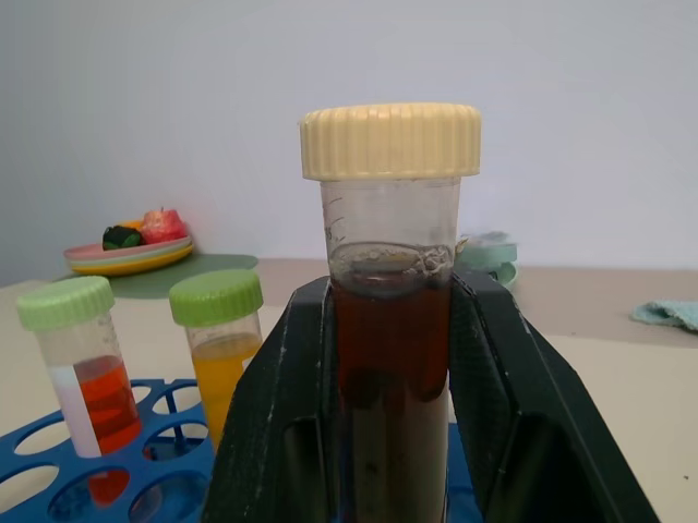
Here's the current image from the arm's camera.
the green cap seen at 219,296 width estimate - 3.3 cm
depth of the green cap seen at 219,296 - 15.5 cm
